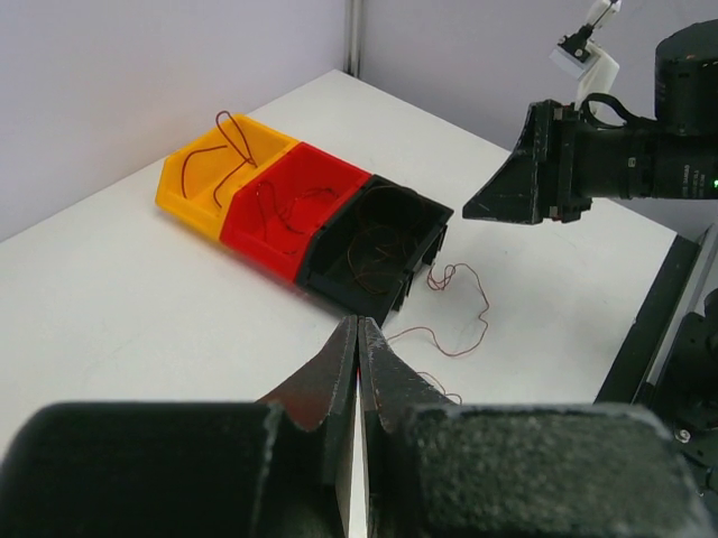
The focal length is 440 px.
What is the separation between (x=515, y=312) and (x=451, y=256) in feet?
0.375

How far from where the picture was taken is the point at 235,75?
72.6cm

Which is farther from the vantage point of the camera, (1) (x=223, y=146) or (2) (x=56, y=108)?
(1) (x=223, y=146)

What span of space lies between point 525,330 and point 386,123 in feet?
1.492

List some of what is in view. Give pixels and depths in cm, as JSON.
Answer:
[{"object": "orange-yellow plastic bin", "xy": [185, 207], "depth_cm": 58.0}, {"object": "red plastic bin", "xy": [252, 241], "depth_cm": 54.5}]

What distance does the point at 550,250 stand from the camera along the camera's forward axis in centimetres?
62.5

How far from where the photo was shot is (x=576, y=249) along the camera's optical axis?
0.629 m

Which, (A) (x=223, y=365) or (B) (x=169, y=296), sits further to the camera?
(B) (x=169, y=296)

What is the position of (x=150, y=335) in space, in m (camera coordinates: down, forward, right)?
(0.069, 0.505, -0.243)

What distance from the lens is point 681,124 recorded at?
295 mm

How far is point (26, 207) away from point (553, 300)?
0.706m

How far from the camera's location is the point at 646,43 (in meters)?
0.605

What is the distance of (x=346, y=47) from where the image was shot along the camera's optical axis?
902mm

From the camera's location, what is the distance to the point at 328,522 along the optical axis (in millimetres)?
65

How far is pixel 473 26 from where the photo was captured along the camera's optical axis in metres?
0.737

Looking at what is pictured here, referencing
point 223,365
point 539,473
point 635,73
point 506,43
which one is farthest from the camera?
point 506,43

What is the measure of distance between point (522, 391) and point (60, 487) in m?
0.513

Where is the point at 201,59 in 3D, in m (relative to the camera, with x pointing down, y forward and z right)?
(-0.329, 0.664, -0.244)
